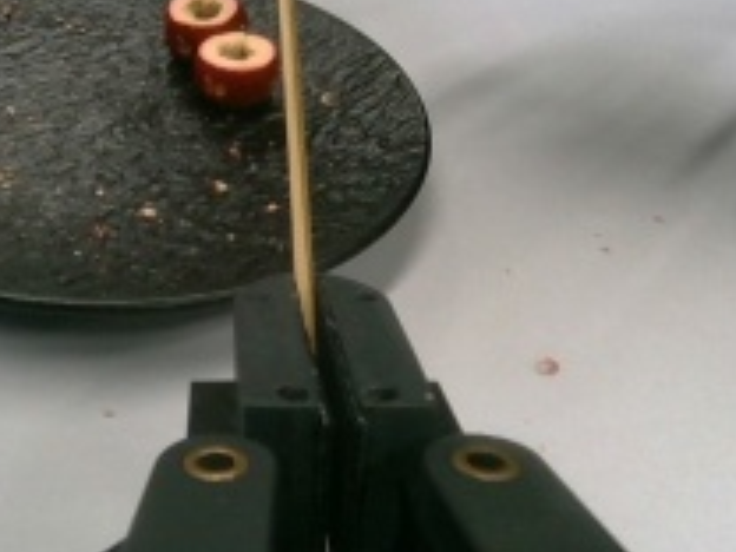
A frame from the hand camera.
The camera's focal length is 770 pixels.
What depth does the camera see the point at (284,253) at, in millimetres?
Roughly 204 mm

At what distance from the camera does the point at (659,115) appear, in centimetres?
Roughly 35.2 cm

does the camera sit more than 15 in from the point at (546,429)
No

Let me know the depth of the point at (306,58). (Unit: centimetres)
Roughly 29.5 cm

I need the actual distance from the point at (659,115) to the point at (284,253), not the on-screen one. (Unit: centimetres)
Roughly 21.5 cm

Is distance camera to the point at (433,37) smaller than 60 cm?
Yes

